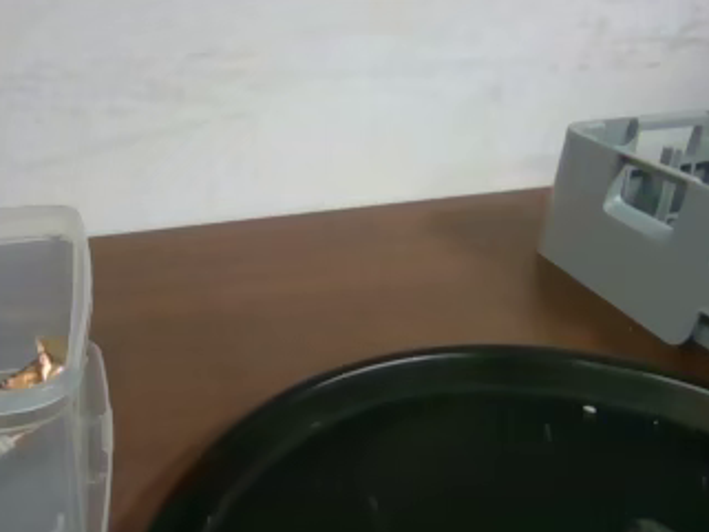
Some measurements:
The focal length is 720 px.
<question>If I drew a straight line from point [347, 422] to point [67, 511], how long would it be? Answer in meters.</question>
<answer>0.162 meters</answer>
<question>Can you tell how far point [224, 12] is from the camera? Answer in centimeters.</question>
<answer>56.2 centimeters</answer>
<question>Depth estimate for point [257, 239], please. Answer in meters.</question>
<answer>0.603 meters</answer>
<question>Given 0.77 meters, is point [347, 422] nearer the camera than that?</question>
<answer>yes</answer>
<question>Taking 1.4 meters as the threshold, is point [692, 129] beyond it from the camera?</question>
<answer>no</answer>
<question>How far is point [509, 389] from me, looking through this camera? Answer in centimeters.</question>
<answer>41.7 centimeters</answer>
